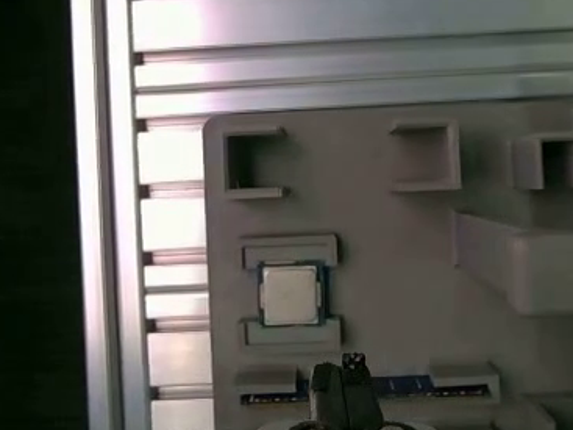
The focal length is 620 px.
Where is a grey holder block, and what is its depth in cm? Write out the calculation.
Position in the image: (542, 271)
Edge pixels: (515, 310), (529, 229)
Apparent size = √((529 - 515)² + (310 - 229)²) = 82 px
Actual size ≈ 3.0 cm
Distance from the camera = focal length · actual size / apparent size = 620 · 3.0 / 82 = 22.7 cm
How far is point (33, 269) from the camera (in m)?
1.225
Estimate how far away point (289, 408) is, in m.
0.345
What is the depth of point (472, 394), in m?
0.334
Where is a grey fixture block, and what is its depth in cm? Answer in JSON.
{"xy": [545, 161], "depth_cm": 35.2}
